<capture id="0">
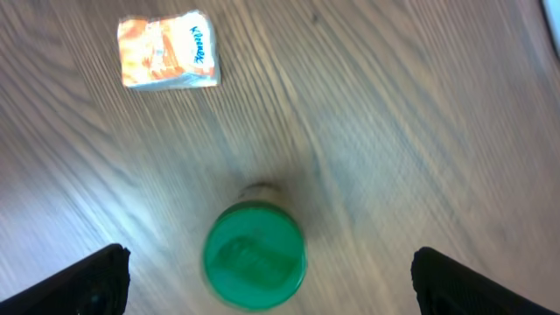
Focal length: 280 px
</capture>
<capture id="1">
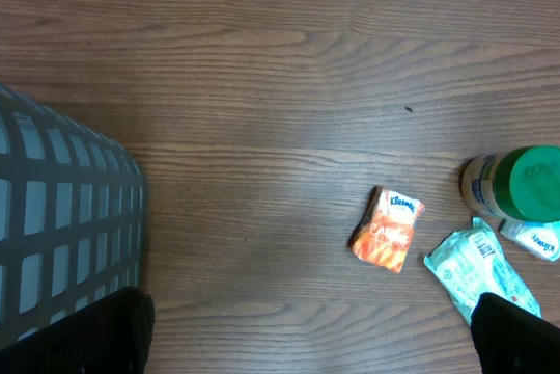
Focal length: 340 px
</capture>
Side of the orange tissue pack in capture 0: left.
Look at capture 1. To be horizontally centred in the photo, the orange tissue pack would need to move left.
